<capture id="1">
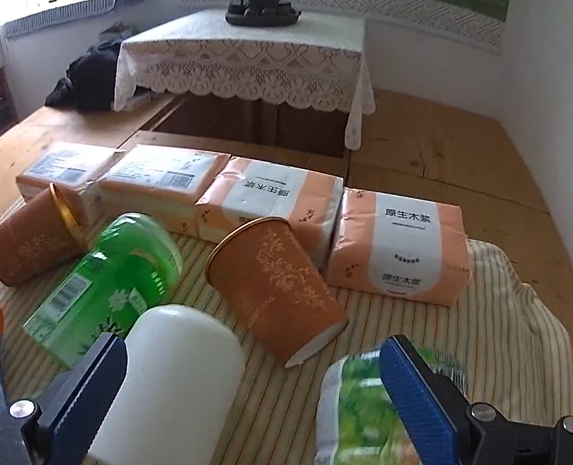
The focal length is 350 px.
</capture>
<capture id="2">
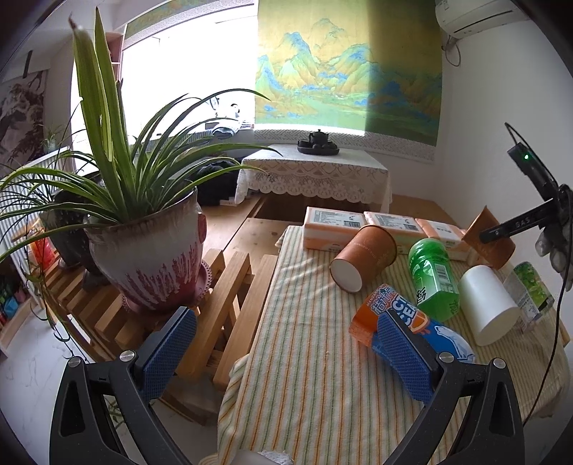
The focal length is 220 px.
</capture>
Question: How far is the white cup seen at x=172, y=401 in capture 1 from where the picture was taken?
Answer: about 14.6 centimetres

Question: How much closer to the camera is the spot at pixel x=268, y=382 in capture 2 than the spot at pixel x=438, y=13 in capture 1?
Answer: 100.5 centimetres

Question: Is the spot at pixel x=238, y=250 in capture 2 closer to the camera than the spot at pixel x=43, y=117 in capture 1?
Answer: yes

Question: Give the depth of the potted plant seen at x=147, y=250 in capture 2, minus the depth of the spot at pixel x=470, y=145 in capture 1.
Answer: -99.3 centimetres

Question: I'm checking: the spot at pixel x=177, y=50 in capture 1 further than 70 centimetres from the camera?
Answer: yes

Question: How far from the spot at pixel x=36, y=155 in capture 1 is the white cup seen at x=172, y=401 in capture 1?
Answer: about 121.7 centimetres

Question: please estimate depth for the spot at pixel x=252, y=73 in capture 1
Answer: about 88.8 centimetres

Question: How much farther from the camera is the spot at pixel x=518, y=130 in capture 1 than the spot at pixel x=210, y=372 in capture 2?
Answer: 98.2 centimetres

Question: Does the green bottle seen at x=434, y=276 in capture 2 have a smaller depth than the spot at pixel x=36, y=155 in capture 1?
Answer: yes

